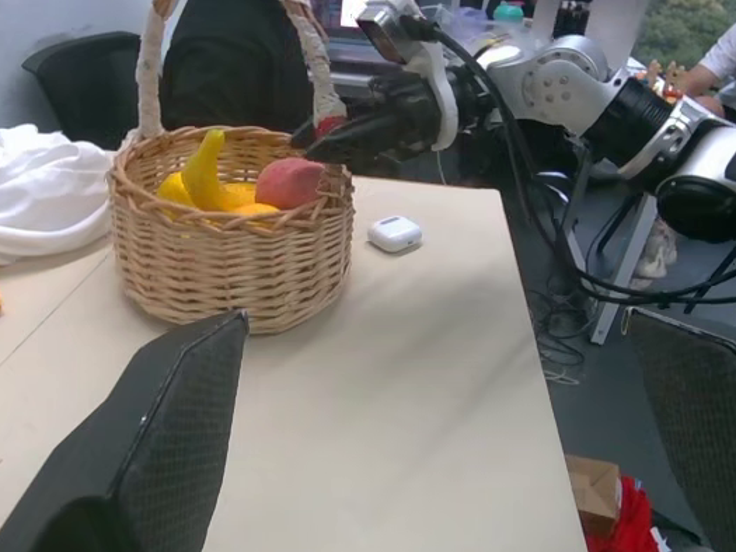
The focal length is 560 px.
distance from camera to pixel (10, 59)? Along the camera's viewing axis, pixel (10, 59) is 0.945 metres out.
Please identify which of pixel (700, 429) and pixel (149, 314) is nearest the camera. In the depth comparison of pixel (700, 429) and pixel (149, 314), the closer one is pixel (700, 429).
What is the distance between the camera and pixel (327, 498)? The distance from the camera to pixel (327, 498) is 0.316 metres.
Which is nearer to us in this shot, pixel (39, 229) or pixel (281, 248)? In the depth comparison of pixel (39, 229) and pixel (281, 248), the closer one is pixel (281, 248).
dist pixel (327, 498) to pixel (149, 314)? Taking depth into account, pixel (327, 498) and pixel (149, 314) are 0.223 metres apart.
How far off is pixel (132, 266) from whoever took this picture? The distance from the camera to pixel (132, 266) is 0.421 metres.
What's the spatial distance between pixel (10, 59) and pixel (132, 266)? Pixel (10, 59) and pixel (132, 266) sit about 0.770 metres from each other.
